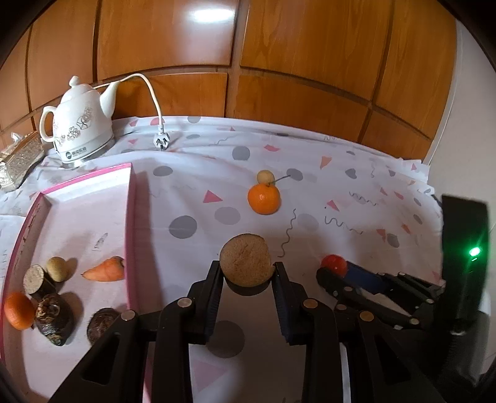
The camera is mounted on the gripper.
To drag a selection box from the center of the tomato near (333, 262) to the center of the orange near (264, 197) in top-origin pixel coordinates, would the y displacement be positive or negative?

negative

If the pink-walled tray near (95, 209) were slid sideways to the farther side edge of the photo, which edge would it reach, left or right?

right

